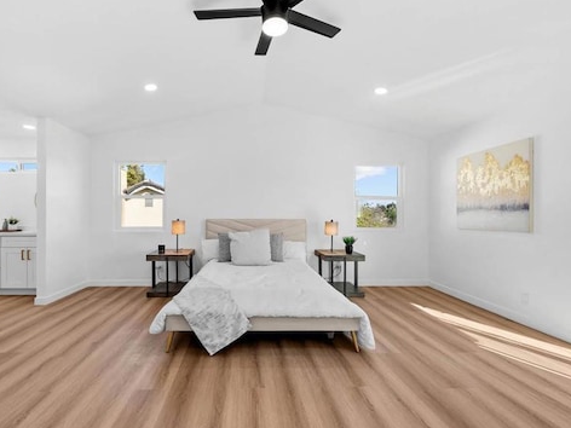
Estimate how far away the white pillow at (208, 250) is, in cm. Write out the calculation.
Opposite edges: (203, 239), (203, 265)
Physical size ≈ 39.6 cm
Apparent size = 265 - 239 = 26 px
Focal length ≈ 330 px
Depth = focal length × physical size / apparent size = 330 × 39.6 / 26 = 502.6 cm
